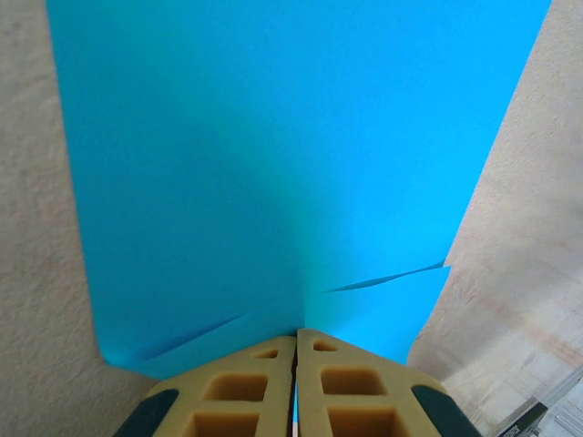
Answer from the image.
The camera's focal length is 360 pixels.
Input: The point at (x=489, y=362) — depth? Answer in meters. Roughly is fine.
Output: 0.21 m
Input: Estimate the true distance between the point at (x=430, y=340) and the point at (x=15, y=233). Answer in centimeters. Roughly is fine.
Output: 14 cm
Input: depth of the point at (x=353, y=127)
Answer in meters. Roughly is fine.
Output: 0.07 m
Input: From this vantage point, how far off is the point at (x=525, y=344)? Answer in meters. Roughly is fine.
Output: 0.24 m
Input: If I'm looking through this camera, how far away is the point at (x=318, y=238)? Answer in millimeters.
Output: 80 mm
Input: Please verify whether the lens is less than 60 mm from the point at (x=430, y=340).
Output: No
